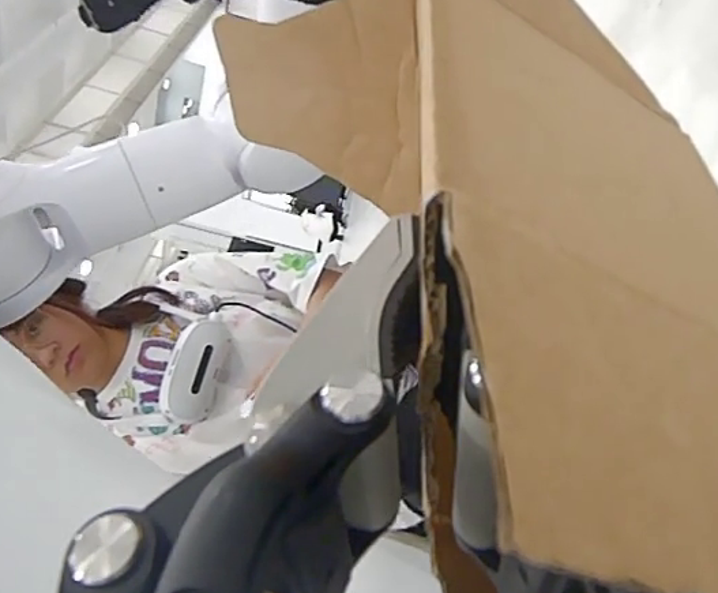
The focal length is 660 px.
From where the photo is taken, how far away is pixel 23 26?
5523mm

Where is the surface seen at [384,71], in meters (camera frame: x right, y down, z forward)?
(0.006, -0.055, 0.152)

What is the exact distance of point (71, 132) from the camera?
594.9 cm

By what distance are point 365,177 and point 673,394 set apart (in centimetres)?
10.6

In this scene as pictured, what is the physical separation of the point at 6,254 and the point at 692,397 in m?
0.582

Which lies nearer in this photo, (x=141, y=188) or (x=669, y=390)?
(x=669, y=390)

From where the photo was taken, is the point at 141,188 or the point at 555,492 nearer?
the point at 555,492

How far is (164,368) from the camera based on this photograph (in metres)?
1.068

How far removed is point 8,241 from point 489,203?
0.562 meters

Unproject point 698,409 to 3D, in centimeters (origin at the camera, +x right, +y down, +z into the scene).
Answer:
(4.3, 1.4, 7.9)

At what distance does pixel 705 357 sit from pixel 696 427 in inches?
0.52

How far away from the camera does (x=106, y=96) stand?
6.126 m

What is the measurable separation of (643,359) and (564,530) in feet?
0.092

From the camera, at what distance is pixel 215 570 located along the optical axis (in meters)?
0.070

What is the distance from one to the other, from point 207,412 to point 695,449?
1052 mm

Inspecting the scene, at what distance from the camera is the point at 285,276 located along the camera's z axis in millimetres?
1170

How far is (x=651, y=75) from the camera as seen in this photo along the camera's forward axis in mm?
420

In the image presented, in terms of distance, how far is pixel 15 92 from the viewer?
5.709 metres

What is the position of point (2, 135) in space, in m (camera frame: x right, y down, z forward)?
(-2.995, -1.375, 5.719)

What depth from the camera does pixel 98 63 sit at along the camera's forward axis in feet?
20.771
